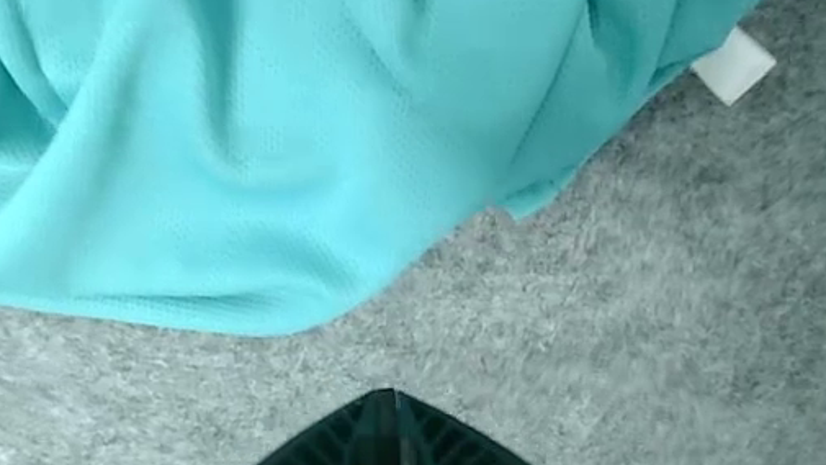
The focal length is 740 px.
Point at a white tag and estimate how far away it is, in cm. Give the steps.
Pixel: (731, 66)
Opposite edges: (717, 49), (753, 85)
Size in pixels = √((753 − 717)² + (85 − 49)²) = 51 px
True size ≈ 1.1 cm
Depth = focal length × true size ÷ size in pixels = 740 × 1.1 ÷ 51 = 16.0 cm
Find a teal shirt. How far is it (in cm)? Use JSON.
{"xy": [295, 85], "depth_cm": 15.1}
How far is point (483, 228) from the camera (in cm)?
18.6
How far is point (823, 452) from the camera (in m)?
0.222
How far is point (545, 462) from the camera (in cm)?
21.7
